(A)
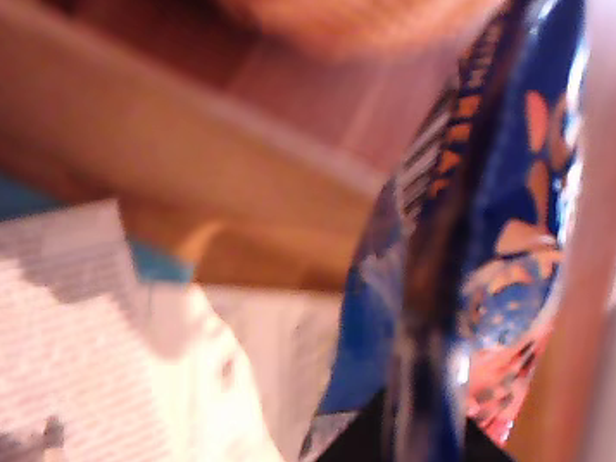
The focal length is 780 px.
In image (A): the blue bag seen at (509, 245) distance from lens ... 9.5 centimetres
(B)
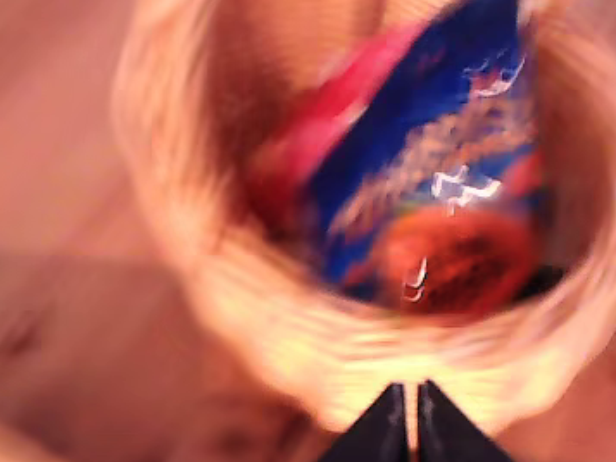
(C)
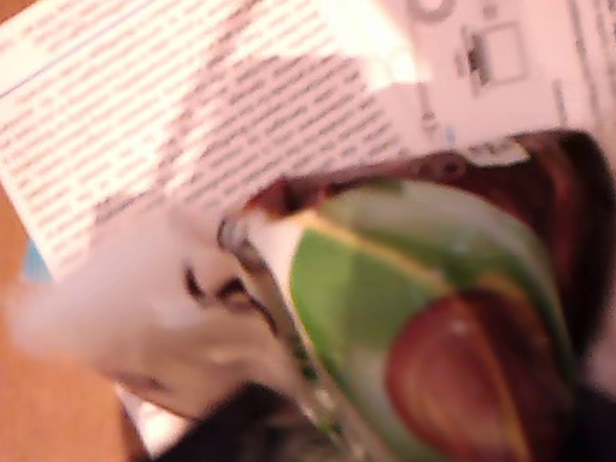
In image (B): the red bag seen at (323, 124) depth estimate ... 31.8 centimetres
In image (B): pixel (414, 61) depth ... 26.8 centimetres
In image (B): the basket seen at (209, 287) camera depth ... 27.8 centimetres
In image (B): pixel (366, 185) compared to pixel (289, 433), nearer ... Pixel (366, 185)
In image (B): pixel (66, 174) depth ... 41.7 centimetres
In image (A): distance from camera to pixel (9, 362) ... 19.8 centimetres
